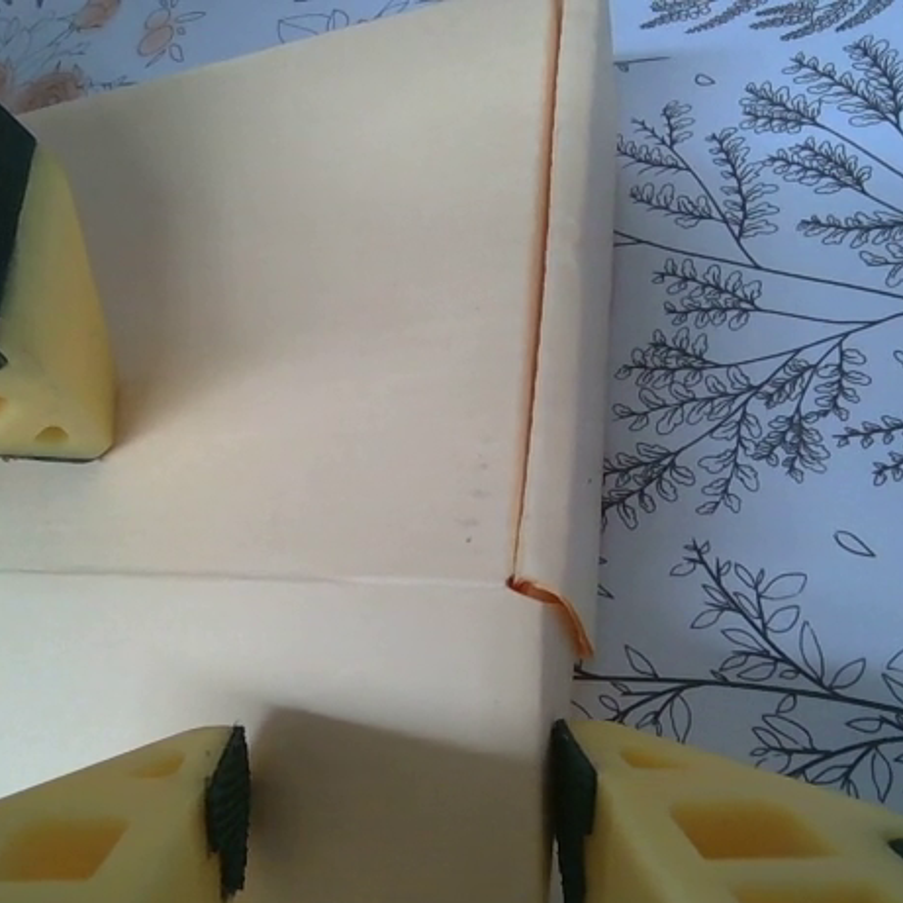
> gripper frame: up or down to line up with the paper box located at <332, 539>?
Up
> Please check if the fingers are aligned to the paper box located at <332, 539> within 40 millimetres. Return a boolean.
True
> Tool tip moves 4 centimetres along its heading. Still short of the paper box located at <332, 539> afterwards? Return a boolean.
False
